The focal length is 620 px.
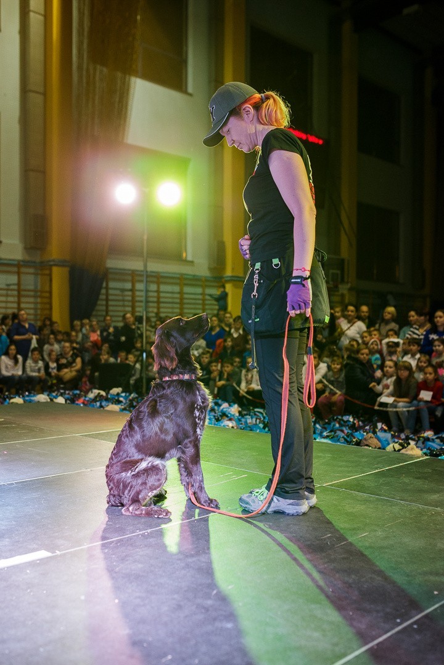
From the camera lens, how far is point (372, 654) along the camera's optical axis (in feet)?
4.80

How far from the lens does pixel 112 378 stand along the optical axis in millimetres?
9570

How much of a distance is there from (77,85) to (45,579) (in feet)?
39.1

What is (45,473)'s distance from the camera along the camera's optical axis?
338 centimetres

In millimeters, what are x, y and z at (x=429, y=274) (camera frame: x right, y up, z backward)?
(6395, 1796, -18984)

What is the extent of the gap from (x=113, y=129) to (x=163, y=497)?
10996mm

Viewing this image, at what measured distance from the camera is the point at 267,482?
2914mm

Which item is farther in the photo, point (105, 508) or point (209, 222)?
point (209, 222)

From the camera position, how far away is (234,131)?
2.72 metres

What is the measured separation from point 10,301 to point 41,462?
8.82 meters

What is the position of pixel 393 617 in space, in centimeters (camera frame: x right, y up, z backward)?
(46, -77, -166)

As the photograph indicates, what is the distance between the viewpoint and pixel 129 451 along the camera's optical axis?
2654 millimetres

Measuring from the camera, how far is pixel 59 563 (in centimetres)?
205

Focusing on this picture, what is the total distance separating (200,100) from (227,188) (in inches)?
84.8

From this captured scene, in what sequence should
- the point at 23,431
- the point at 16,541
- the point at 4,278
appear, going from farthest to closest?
the point at 4,278, the point at 23,431, the point at 16,541

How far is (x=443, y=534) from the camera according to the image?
234cm

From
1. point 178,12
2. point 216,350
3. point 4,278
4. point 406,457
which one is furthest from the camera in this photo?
point 178,12

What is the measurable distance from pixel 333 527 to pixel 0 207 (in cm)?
1080

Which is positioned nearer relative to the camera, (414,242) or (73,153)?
(73,153)

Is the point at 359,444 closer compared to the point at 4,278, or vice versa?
the point at 359,444

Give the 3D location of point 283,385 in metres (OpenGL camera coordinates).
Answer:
(0.26, -0.22, -2.58)

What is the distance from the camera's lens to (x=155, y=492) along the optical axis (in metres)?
2.63

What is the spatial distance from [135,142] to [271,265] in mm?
11465
